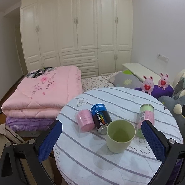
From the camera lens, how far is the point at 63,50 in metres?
1.78

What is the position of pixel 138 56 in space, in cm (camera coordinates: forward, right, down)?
(176.6, 95.1, -74.8)

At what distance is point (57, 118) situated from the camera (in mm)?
428

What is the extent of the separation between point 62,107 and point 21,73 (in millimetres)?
3369

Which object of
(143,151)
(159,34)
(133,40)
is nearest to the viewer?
(143,151)

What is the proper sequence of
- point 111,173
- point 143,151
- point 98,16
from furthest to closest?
point 98,16, point 143,151, point 111,173

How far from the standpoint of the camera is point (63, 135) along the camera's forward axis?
34.7 centimetres

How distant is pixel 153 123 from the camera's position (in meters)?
0.30

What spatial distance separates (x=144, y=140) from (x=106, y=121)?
0.17 meters

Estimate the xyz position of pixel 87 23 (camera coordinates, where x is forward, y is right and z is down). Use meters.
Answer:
(1.551, -0.127, -1.337)

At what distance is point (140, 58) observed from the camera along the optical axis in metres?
1.71

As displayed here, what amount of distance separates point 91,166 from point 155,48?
5.632 ft

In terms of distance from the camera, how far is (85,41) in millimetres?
1753

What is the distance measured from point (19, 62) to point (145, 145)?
4.08 m

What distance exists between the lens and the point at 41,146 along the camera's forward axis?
6.5 cm

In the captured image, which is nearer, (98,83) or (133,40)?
(98,83)

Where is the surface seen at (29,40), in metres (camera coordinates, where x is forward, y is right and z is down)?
(1.485, -1.328, -1.066)

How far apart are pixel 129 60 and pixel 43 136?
236.7 centimetres

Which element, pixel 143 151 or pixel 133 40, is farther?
pixel 133 40

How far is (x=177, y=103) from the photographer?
0.64 metres

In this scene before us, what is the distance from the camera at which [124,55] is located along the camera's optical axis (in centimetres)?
202.9

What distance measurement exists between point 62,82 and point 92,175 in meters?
1.00

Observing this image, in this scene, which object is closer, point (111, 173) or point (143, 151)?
point (111, 173)
